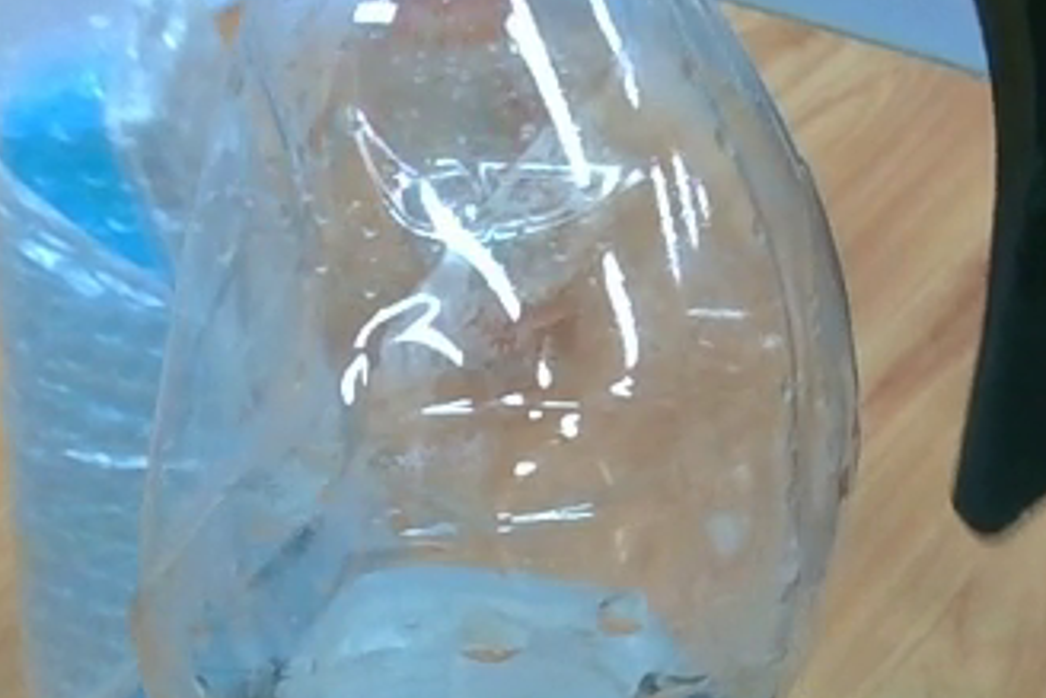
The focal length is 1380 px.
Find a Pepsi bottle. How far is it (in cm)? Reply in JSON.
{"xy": [492, 409], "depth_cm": 8.2}
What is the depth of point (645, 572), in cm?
8.6
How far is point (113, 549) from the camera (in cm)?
36.2
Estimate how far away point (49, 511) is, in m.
0.358
